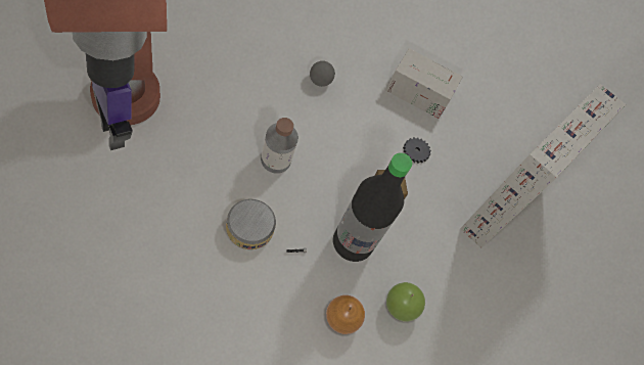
Query: quick q: the ball near column 322, row 74 farther from cam than the box near column 543, row 165? Answer yes or no.
Result: yes
Query: How much farther off is the spot at column 631, row 318 than the bottle near column 372, row 211, in cm? Just the number.
Result: 22.2
Query: Taking 70 centimetres as the threshold, is the can near column 250, row 224 beyond it from the camera? Answer yes or no.
Result: yes
Query: The spot at column 285, row 275 closer than 200 centimetres to the lens? Answer yes or no.
Result: yes
Query: How much more distant from the viewpoint is the spot at column 396, row 72 than the spot at column 339, row 304, in cm? Just the number.
Result: 22.3
Query: What distance separates the spot at column 488, row 215 from the camera, in cm? Just the number.
Result: 119.9
Query: How much distance separates the camera from the spot at column 592, row 124, in cm? Just the number.
Result: 108.3
